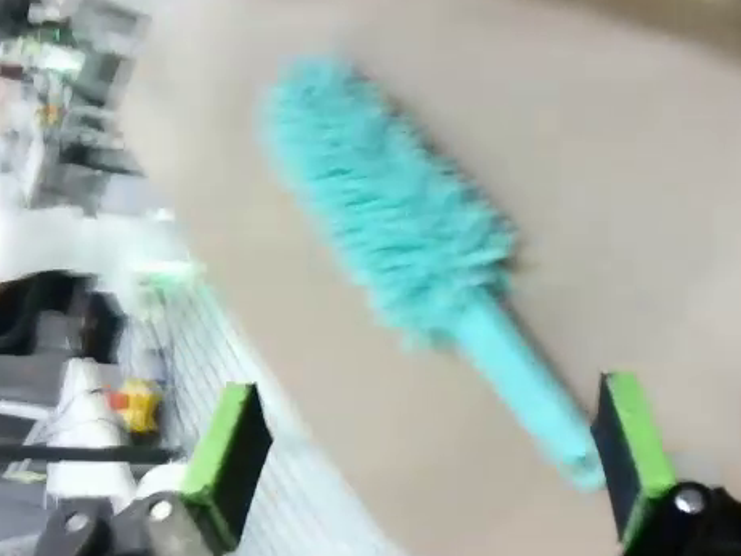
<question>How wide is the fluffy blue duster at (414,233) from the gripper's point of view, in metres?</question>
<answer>0.105 m</answer>
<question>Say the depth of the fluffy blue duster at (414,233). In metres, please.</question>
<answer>0.392 m</answer>
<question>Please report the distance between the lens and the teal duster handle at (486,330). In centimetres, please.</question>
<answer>35.2 cm</answer>
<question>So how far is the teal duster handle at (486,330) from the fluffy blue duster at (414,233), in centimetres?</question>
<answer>8.5 cm</answer>
